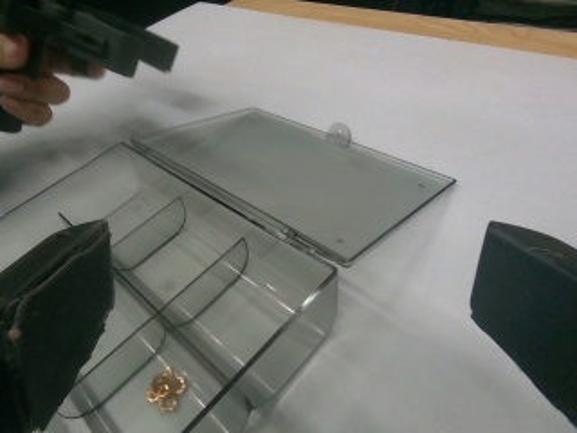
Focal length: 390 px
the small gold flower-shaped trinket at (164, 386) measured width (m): 0.015
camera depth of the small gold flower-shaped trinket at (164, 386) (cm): 18.6
